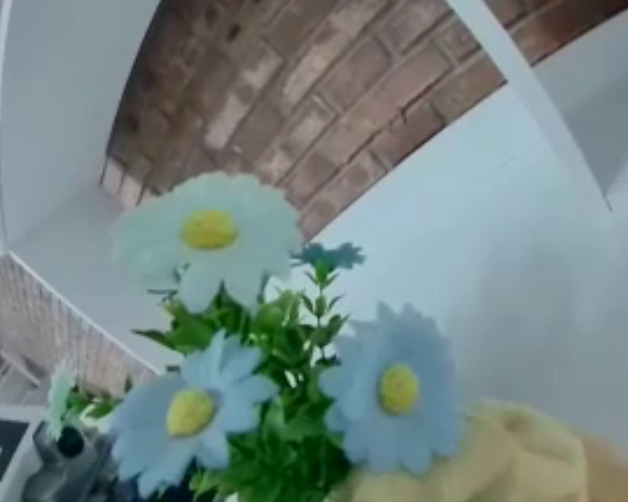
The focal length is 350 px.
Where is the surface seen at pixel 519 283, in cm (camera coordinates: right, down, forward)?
(14.4, 1.9, 22.2)

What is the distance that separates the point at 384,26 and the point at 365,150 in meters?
0.189

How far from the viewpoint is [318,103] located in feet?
1.877

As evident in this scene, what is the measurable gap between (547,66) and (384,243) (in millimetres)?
304

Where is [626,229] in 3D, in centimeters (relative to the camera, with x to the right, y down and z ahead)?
(19.3, -2.4, 17.2)

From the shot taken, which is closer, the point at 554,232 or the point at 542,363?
the point at 542,363

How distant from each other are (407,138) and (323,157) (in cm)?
15.0

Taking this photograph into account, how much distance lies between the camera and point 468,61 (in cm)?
44.6

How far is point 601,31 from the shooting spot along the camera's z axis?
0.956 feet

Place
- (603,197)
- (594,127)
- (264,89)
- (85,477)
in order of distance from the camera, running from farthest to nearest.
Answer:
(264,89)
(594,127)
(603,197)
(85,477)

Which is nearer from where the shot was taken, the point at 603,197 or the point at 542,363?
the point at 542,363

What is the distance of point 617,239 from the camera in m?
0.173

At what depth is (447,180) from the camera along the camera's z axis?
1.400 ft

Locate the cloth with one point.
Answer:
(535, 458)

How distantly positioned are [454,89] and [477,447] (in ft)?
1.673

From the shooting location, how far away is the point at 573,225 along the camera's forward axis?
0.216 metres

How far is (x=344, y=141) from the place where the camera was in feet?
1.939

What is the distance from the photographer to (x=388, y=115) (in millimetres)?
537
